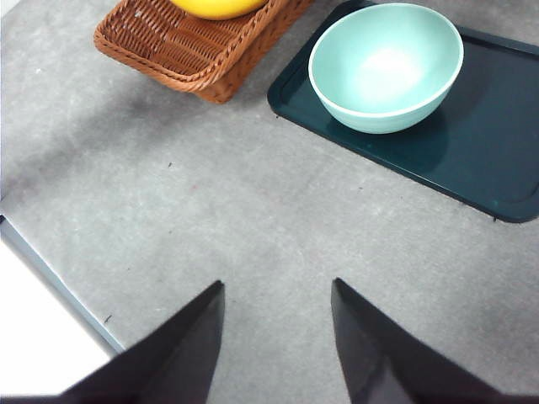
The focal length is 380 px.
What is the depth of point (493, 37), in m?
0.35
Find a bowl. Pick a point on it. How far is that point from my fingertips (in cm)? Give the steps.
Where the fingertips would meet: at (279, 291), depth ~ 12.3 cm
Bowl: at (386, 68), depth ~ 35.8 cm
Ahead = object depth - fingertip depth = 35.8 - 12.3 = 23.5 cm
Right of the fingertips ~ 10.3 cm
Down from the fingertips ~ -15.4 cm
Total distance = sqrt(ahead**2 + right**2 + down**2) = sqrt(23.5**2 + 10.3**2 + (-15.4)**2) = 29.9 cm
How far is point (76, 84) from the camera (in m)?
0.50
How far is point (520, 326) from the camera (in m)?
0.25
